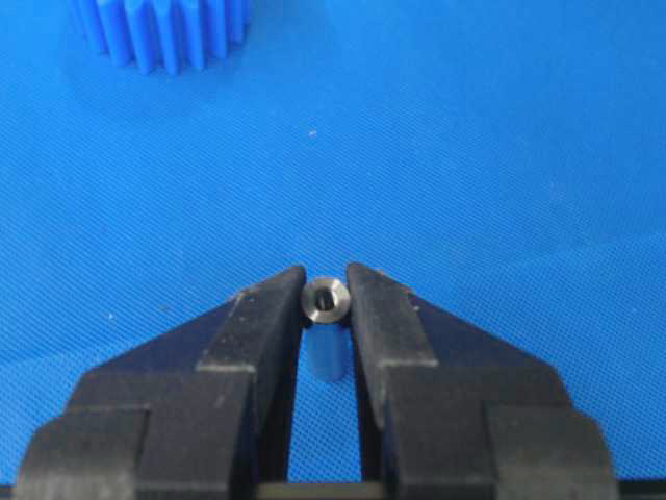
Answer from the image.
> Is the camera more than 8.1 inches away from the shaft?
No
